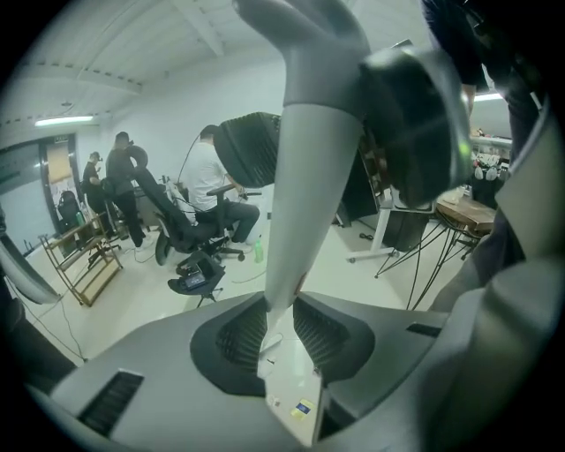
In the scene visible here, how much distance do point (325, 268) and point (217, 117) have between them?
7.796 ft

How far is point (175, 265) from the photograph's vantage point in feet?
3.840

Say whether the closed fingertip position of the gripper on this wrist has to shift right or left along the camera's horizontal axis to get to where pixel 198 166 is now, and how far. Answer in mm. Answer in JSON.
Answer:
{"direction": "left", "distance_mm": 635}

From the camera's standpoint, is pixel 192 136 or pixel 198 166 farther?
pixel 192 136

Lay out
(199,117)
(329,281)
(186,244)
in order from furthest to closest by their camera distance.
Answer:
(199,117)
(329,281)
(186,244)

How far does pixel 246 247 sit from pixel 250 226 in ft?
1.107

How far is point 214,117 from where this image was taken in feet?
5.064

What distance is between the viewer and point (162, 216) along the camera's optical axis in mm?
761

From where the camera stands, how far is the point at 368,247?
131.9 centimetres

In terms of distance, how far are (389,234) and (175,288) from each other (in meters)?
1.899

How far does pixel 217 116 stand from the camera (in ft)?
5.040

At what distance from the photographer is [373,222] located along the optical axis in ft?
5.331

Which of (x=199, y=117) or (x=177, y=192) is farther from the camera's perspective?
(x=199, y=117)

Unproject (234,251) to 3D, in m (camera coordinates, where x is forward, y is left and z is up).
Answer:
(1.237, 0.424, -0.281)

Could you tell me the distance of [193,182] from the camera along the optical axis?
3.186 ft

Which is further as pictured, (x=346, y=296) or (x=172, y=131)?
(x=172, y=131)

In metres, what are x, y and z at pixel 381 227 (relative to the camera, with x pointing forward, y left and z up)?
(1.000, -0.911, -0.046)

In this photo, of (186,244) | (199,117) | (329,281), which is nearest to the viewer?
(186,244)

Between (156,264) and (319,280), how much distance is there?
5.590 ft

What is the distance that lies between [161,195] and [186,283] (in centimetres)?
56.7

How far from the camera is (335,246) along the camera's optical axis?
1.403 metres

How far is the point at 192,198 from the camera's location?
104.0 centimetres

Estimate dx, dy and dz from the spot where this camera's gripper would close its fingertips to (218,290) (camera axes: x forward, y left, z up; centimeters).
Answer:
(80.6, 47.0, -47.3)

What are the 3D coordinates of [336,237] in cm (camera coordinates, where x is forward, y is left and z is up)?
(156.5, -72.5, -19.6)

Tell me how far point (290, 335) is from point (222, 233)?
856 mm

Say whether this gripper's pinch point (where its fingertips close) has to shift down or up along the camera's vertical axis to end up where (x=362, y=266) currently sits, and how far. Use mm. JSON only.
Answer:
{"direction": "down", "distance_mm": 358}

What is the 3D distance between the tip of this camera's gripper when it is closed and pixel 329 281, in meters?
1.062
